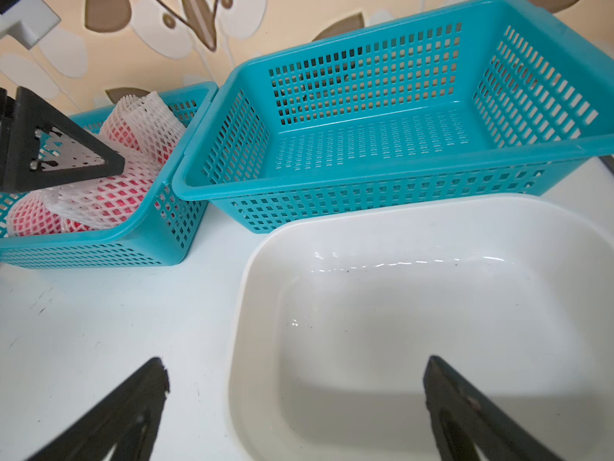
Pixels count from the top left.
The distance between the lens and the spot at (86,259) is 30.4 cm.
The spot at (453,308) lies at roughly 22.1 cm from the camera.
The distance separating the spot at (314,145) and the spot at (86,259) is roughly 33.8 cm.
